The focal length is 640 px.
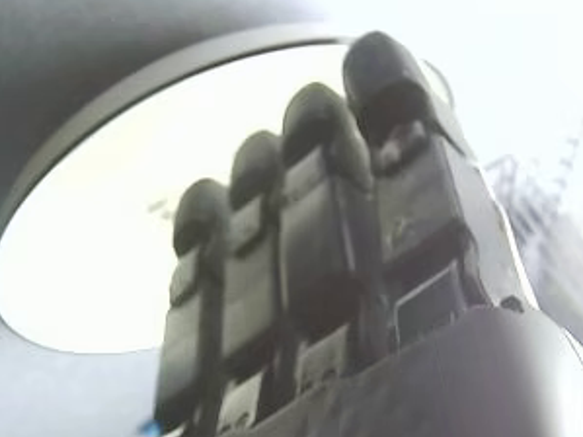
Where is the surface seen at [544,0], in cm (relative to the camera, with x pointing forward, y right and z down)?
(27.9, 9.8, -8.3)

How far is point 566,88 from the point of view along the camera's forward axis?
13.82 inches

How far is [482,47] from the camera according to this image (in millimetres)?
284

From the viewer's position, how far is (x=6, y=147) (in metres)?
0.198

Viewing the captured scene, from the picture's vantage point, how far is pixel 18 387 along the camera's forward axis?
0.342 metres

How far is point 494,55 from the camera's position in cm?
29.3

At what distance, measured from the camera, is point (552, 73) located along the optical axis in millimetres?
330

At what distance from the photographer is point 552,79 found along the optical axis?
0.336 metres

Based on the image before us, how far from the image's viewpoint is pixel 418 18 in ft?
0.815

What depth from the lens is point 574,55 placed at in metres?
0.327

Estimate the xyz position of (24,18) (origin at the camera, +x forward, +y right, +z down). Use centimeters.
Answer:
(16.8, -6.8, -5.1)
